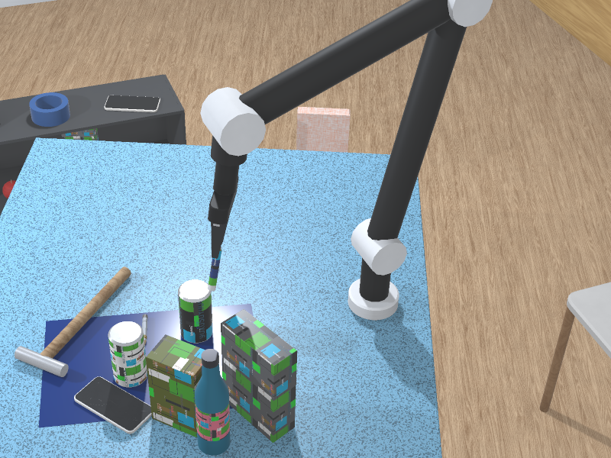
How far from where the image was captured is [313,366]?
6.448 feet

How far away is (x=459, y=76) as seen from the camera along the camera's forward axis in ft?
14.934

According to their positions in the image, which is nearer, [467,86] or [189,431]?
[189,431]

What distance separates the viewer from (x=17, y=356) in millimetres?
1938

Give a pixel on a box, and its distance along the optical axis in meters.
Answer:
[259, 374], 1.734 meters

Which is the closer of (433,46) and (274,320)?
(433,46)

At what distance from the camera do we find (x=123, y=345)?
1.830 m

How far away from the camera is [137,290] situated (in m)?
2.123

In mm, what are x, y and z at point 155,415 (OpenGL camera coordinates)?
(-281, -350, -1836)

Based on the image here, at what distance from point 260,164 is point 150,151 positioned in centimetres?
29.2

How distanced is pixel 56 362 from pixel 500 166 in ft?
8.189

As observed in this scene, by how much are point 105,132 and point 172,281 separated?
3.622 feet

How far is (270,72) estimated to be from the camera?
452.7 cm

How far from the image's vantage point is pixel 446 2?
5.507 ft

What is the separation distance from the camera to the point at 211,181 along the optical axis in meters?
2.441

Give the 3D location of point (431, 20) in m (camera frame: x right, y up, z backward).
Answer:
(0.215, 0.357, -1.680)

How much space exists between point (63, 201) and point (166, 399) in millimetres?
758

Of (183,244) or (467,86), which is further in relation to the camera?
(467,86)
